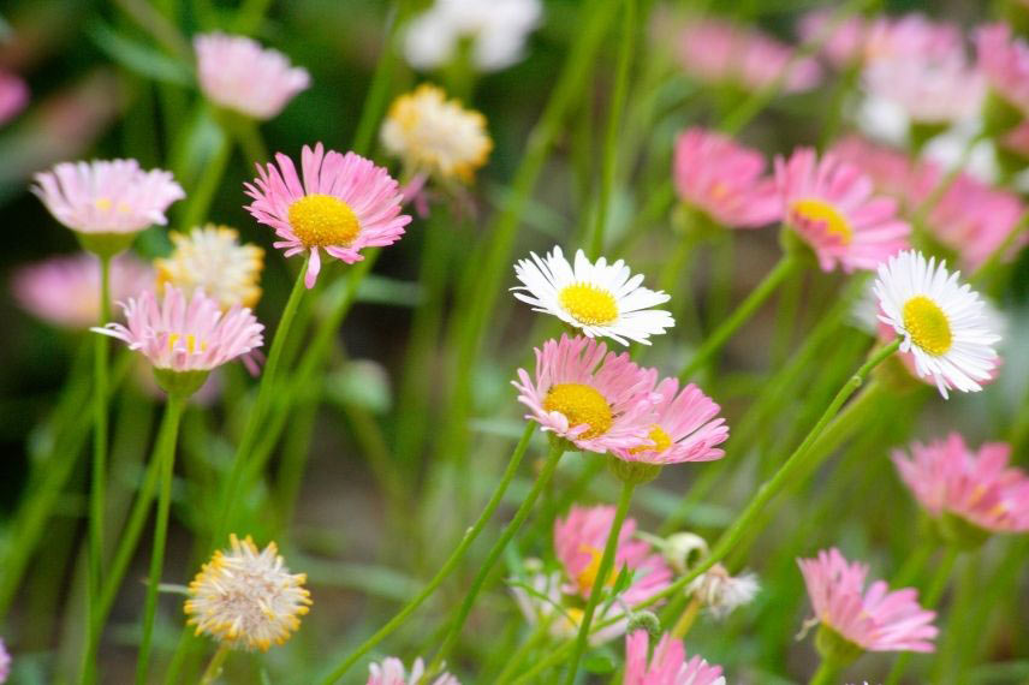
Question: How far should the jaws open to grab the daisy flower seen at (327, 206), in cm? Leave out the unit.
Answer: 1.9

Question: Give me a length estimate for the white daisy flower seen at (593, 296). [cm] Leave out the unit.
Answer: 2.0

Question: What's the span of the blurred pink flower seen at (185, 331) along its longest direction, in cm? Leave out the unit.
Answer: 2.1

